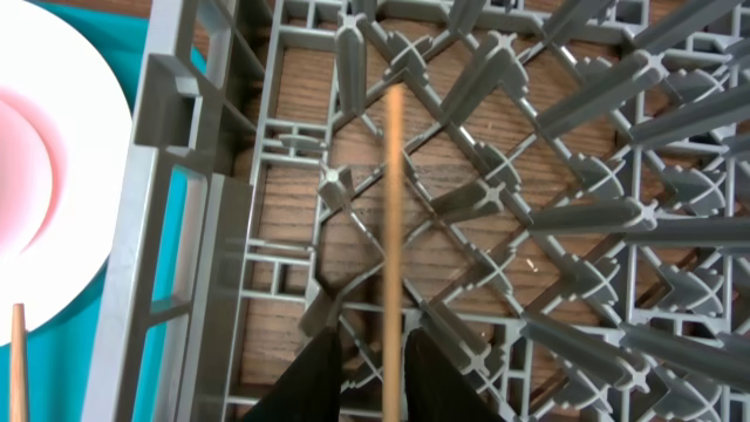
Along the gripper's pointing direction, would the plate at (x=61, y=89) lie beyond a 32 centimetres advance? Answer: No
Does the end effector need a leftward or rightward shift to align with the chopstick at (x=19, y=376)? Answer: Left
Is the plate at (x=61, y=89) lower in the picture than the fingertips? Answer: No
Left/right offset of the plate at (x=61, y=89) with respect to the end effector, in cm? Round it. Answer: Left 17 centimetres
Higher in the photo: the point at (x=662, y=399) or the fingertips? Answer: The fingertips
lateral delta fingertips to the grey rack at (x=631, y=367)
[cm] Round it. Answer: Right 8 centimetres
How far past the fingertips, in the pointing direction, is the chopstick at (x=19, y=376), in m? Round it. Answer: 0.05 metres
